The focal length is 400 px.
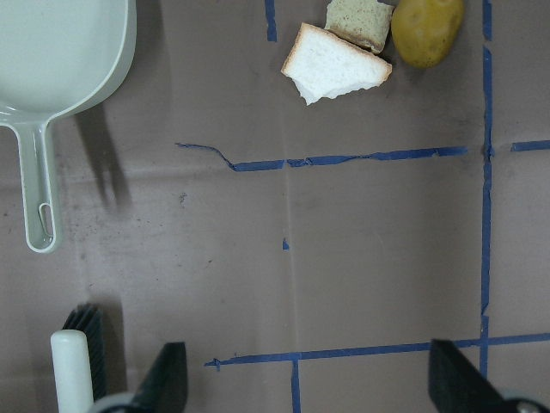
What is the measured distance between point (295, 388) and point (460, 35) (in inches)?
18.12

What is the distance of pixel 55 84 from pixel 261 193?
0.260 meters

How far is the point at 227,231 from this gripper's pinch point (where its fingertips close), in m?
0.322

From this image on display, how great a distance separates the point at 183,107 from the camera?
1.478 ft

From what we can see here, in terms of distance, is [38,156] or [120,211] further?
[120,211]

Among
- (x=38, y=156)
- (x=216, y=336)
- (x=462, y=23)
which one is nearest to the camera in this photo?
(x=38, y=156)

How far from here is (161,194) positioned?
1.528ft

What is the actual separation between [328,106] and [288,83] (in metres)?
0.052

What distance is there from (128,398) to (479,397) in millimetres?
505

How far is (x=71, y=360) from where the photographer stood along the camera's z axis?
0.434 metres

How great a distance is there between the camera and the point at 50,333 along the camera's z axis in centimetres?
49.4

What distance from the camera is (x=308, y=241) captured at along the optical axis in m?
0.476

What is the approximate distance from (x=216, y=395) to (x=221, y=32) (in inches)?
17.17

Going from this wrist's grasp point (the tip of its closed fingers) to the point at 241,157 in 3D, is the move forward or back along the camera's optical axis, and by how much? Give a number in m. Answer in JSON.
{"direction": "forward", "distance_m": 0.299}

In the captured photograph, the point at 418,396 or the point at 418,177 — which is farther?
the point at 418,396

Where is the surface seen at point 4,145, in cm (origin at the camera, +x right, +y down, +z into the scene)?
(-31.2, -7.0, 45.6)

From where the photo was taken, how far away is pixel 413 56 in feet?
1.346

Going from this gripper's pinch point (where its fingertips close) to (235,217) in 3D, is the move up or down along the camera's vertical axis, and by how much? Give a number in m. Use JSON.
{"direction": "up", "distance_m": 0.045}

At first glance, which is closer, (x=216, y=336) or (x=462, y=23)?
(x=462, y=23)

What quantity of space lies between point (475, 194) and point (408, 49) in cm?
18.5

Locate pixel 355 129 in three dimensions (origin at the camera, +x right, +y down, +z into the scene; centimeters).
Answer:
(8.9, -8.8, 45.6)

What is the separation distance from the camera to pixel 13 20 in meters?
0.432

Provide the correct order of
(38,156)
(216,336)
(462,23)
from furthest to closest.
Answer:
(216,336) > (462,23) > (38,156)

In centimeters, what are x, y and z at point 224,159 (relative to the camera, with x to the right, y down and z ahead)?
(-6.0, -5.4, 46.0)

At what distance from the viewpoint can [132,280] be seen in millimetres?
483

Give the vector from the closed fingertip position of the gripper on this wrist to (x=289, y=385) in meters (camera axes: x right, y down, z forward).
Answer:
(0.004, 0.169, 0.345)

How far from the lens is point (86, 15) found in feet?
1.418
